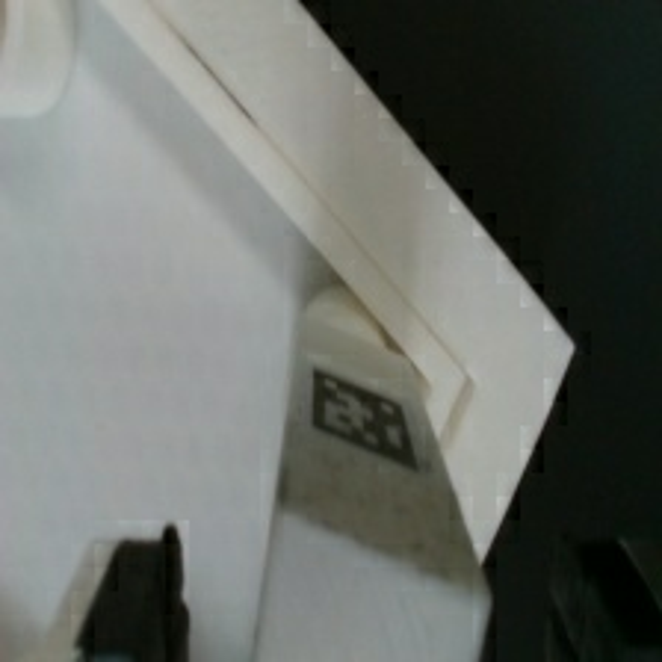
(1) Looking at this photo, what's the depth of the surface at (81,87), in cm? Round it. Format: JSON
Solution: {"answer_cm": 14}
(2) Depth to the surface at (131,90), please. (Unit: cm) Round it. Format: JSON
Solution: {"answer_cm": 15}
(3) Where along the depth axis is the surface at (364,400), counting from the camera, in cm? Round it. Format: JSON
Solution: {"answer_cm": 10}
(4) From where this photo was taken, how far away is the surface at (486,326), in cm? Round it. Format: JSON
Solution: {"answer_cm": 13}
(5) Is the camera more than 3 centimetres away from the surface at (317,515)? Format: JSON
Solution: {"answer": true}
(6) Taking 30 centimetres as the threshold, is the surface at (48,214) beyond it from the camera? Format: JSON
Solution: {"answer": false}
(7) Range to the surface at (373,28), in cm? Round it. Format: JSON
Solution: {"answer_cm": 15}
